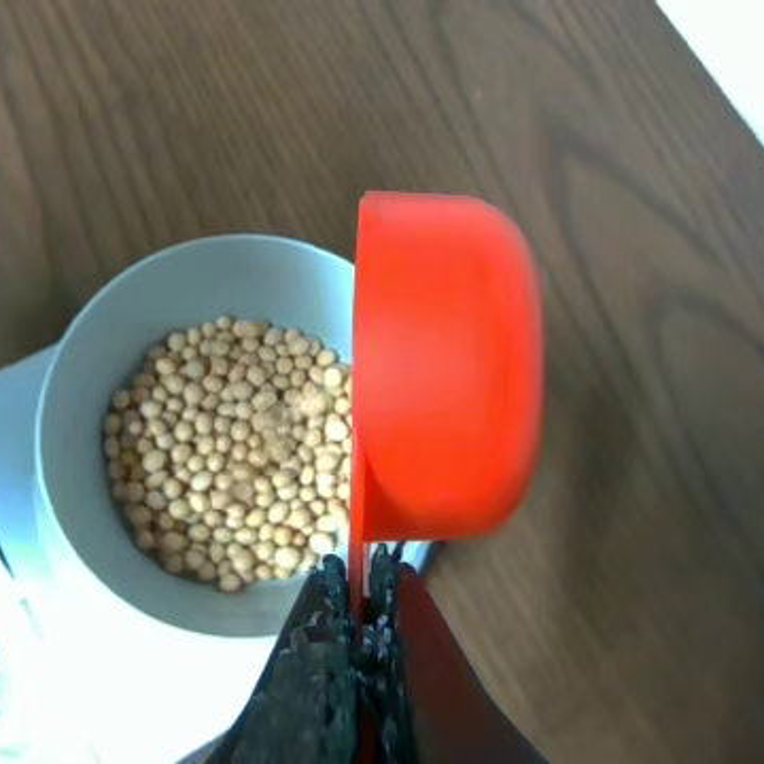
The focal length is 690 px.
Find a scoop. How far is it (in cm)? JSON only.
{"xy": [444, 298], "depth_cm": 9.1}
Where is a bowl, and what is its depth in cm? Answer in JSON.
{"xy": [247, 276], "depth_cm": 22.7}
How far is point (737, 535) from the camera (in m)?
0.300
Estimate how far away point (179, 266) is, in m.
0.215
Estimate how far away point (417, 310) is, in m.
0.090
